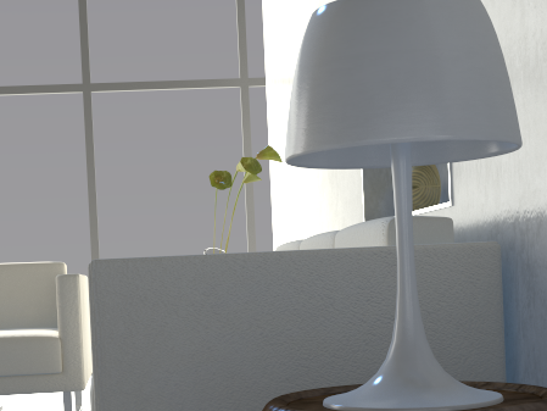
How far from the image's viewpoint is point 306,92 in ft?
5.12

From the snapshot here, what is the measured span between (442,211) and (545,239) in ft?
2.08

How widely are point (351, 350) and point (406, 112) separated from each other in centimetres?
73

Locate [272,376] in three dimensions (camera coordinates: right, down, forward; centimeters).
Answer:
(0, 33, 205)

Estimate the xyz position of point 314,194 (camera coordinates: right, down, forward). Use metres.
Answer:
(0.16, -0.04, 4.35)

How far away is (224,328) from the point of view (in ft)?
6.71

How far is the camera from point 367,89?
1490 millimetres

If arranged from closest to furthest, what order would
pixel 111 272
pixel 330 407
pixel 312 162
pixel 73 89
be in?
1. pixel 330 407
2. pixel 312 162
3. pixel 111 272
4. pixel 73 89

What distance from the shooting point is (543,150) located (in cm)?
198

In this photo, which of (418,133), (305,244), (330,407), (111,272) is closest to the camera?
(418,133)

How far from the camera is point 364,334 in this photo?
208cm

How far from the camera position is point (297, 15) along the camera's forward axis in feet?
15.1

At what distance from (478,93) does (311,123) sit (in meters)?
0.23

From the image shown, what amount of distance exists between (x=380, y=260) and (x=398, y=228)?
0.48 meters

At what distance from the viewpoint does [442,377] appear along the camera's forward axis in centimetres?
158

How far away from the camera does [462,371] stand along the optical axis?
6.90 ft

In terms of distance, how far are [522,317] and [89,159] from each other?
4.75 m

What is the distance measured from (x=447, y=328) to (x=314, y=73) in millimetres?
751

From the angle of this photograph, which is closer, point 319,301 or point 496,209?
point 319,301

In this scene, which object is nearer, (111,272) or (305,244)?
(111,272)

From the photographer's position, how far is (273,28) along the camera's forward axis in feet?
17.5

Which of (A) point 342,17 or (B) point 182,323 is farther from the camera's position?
(B) point 182,323

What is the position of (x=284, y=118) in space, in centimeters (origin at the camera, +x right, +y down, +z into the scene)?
(5, -40, 509)
